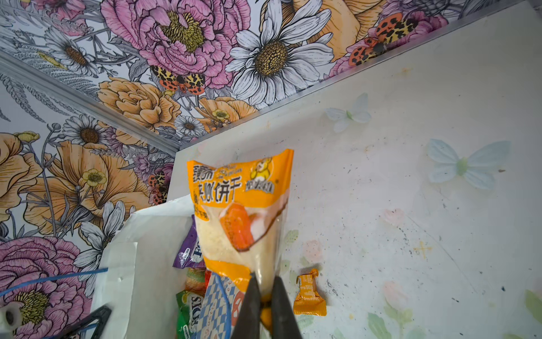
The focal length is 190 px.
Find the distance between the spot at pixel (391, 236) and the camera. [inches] 14.3 inches.
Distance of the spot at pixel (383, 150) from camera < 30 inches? Yes.
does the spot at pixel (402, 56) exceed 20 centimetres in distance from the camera Yes.
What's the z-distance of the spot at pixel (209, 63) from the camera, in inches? 21.3 inches.
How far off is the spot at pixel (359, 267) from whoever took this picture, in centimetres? 37.6 centimetres.
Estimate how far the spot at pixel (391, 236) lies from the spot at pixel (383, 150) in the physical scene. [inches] 6.7 inches.
